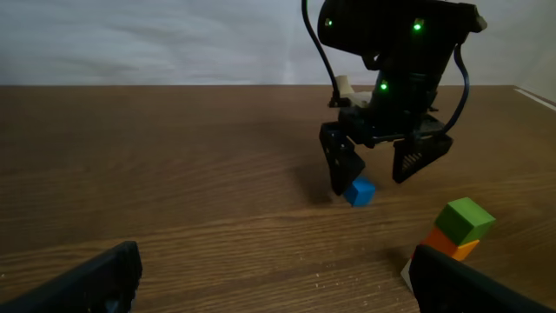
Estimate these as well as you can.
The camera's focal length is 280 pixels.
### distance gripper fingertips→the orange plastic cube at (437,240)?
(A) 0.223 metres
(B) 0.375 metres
(A)

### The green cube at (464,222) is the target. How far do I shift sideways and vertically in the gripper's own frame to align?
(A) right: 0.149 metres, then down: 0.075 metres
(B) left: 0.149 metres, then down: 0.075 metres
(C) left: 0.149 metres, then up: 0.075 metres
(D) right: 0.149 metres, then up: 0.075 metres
(A)

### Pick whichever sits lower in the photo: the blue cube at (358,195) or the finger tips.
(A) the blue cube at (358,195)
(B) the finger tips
(B)

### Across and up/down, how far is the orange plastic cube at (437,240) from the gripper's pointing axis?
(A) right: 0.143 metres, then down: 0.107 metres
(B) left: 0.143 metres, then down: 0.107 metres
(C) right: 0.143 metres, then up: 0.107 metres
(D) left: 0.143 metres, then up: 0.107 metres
(A)

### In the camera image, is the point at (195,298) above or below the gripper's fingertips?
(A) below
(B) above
(A)

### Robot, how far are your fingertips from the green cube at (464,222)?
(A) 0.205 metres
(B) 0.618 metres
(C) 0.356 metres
(A)

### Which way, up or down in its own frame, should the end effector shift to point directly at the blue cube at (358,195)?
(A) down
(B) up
(A)

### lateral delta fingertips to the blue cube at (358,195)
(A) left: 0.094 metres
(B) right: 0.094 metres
(B)

